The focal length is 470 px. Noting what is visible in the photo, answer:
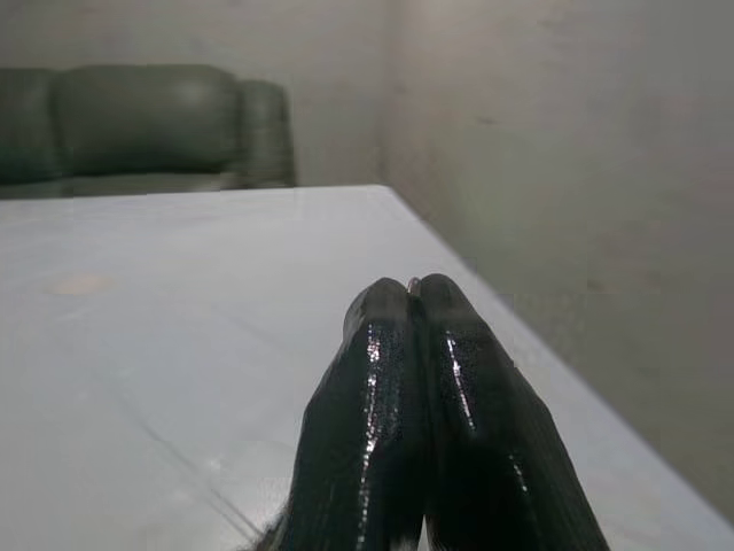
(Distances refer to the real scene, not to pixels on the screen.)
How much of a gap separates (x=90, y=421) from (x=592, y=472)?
27.8cm

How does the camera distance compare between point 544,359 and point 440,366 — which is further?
point 544,359

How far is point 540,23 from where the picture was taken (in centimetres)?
75.4

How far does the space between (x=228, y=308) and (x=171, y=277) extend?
100mm

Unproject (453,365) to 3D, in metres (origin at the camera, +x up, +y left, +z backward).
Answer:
(-0.014, -0.012, -0.067)

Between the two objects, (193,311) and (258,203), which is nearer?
(193,311)

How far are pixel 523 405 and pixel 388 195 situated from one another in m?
0.753

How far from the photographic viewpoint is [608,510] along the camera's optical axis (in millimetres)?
222

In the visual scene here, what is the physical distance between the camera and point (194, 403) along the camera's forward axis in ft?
0.923

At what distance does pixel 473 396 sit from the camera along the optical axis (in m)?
0.063

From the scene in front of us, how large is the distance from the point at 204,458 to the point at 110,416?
73 mm

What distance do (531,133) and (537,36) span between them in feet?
0.513

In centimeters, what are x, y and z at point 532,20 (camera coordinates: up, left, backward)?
(41.5, -26.8, -76.4)

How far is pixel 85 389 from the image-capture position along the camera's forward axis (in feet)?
0.953

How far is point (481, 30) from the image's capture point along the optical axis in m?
0.881

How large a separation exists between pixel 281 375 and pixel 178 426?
0.071 m

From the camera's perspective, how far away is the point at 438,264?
514 mm

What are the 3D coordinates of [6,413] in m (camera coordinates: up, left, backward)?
(-0.083, 0.211, -0.268)

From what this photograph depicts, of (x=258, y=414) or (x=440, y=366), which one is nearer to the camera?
(x=440, y=366)

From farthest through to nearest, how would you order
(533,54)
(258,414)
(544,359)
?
(533,54) → (544,359) → (258,414)

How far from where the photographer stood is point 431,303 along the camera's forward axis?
0.084 meters

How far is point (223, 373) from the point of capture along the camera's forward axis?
0.309 m

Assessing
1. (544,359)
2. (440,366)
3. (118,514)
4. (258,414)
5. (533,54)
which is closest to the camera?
(440,366)
